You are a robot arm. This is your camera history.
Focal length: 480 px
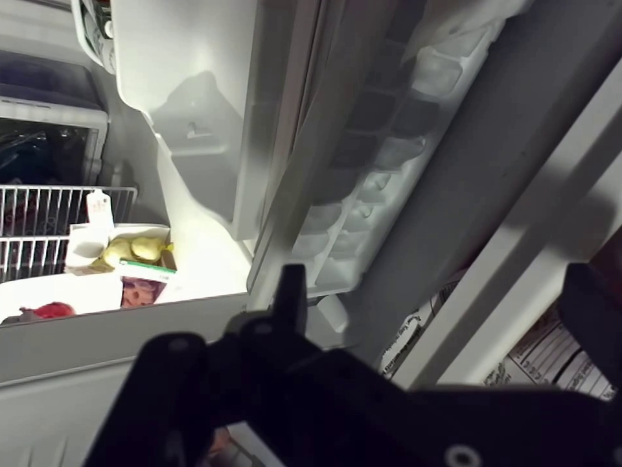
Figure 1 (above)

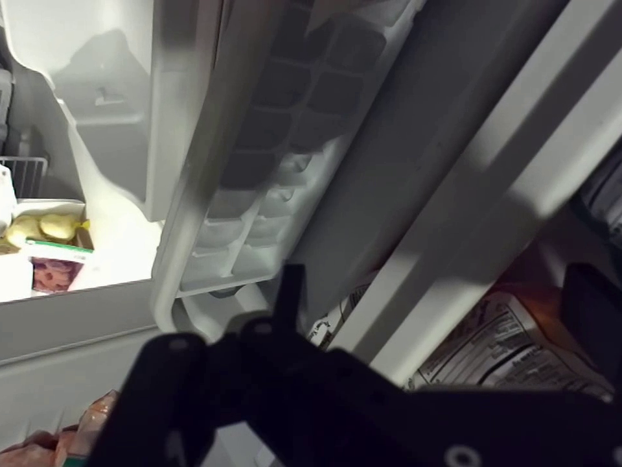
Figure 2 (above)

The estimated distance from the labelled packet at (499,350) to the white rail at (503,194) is 6.5 cm.
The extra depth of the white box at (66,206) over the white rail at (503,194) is 72.7 cm.
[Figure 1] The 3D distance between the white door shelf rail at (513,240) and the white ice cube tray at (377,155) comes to 19.3 cm.
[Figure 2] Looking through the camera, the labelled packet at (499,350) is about 18.5 cm away.
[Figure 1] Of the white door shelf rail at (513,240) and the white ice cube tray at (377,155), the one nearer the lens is the white door shelf rail.
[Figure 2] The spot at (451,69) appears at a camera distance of 31.2 cm.
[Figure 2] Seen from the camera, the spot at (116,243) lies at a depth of 84.6 cm.
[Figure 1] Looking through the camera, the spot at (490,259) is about 23.2 cm away.
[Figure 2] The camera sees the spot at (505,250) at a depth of 16.6 cm.
